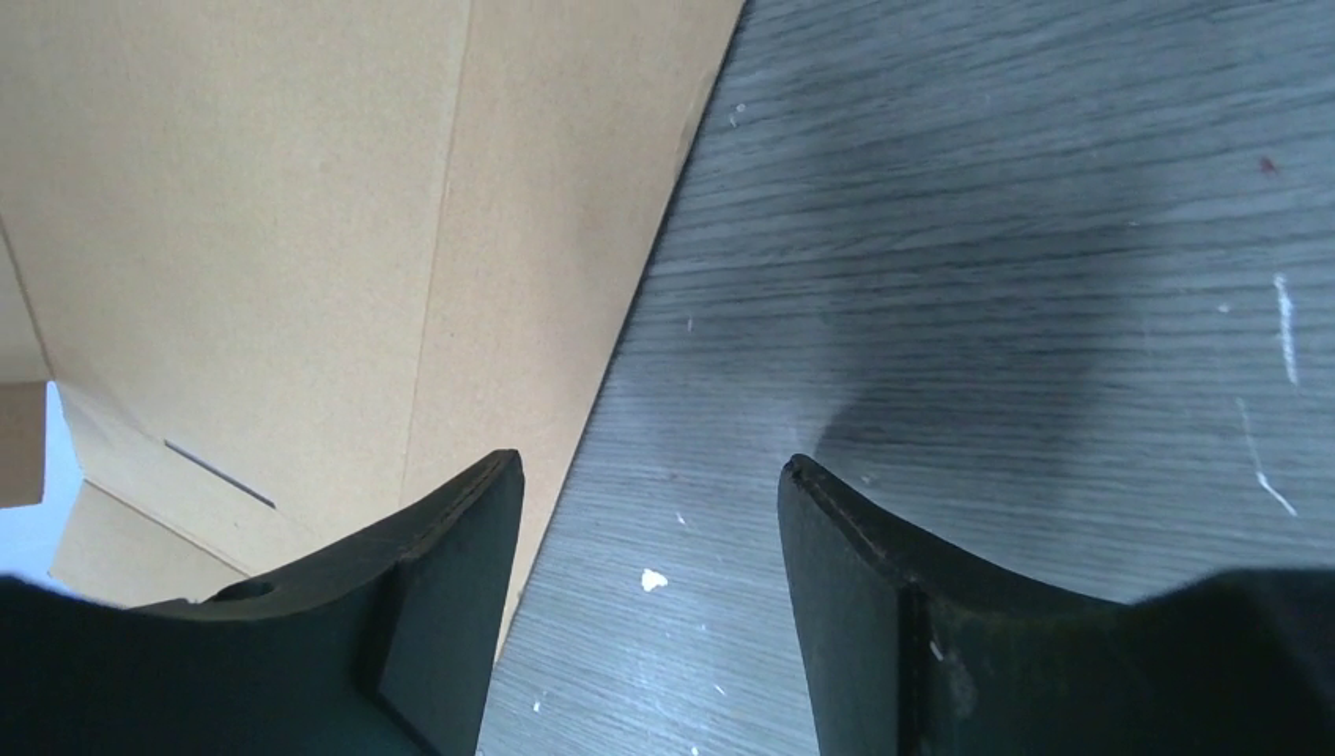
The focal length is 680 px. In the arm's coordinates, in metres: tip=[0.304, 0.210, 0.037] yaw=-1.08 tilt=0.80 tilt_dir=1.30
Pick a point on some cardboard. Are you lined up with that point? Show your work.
Cardboard: at (336, 192)
Where the gripper would land if it went straight down: (708, 430)
Gap right in the picture: about -0.127 m
Gap up in the picture: about 0.052 m
Picture right, in the arm's axes = (cos(yaw), sin(yaw)) = (cos(-1.08), sin(-1.08)) = (0.471, -0.882)
Picture up, in the arm's axes = (-sin(yaw), cos(yaw)) = (0.882, 0.471)
Move = gap right * picture right + gap up * picture up = -0.127 * (0.471, -0.882) + 0.052 * (0.882, 0.471) = (-0.014, 0.137) m
New position = tip + move = (0.304, 0.210) + (-0.014, 0.137) = (0.290, 0.347) m
Length of the move = sqrt((-0.014)^2 + 0.137^2) = 0.138 m
Lined up (within 0.02 m)? 0.138 >= 0.02, so no
